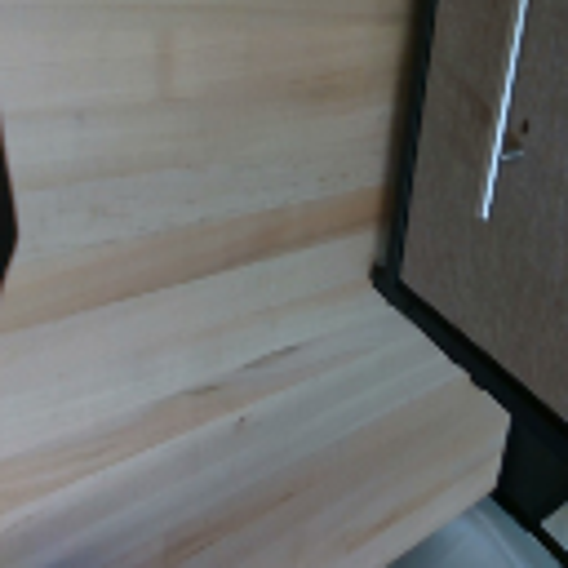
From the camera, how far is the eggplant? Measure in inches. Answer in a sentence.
I can't spot any eggplant.
